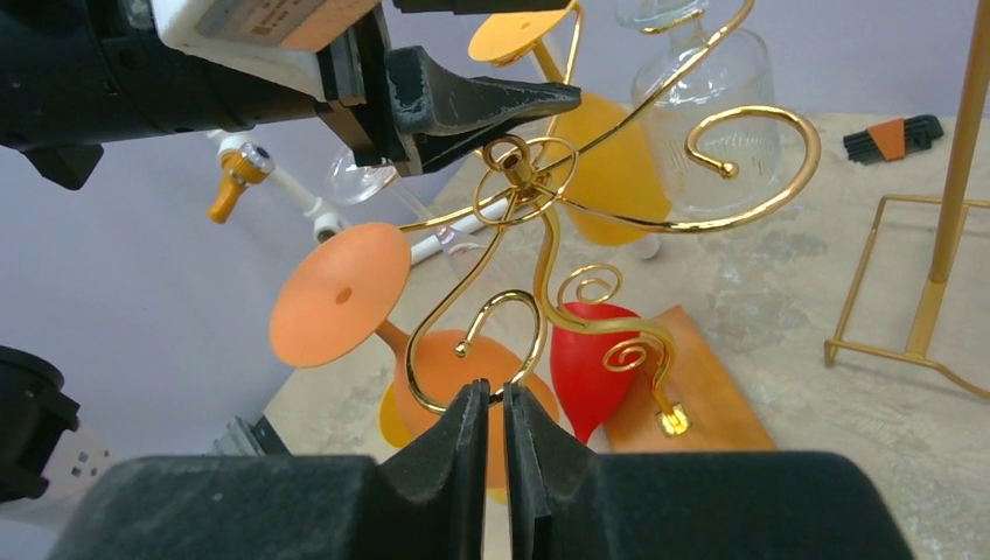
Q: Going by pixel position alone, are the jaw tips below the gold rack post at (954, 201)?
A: Yes.
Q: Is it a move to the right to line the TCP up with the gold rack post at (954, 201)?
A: yes
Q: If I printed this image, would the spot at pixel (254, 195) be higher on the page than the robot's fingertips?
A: Yes.
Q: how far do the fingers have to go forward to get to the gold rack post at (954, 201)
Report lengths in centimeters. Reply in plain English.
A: Looking down the gripper's axis, the fingertips are behind the gold rack post at (954, 201) by 17.3 cm.
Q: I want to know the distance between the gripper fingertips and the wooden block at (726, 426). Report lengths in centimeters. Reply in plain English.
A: Measured at the fingertips, my distance to the wooden block at (726, 426) is 34.1 cm.
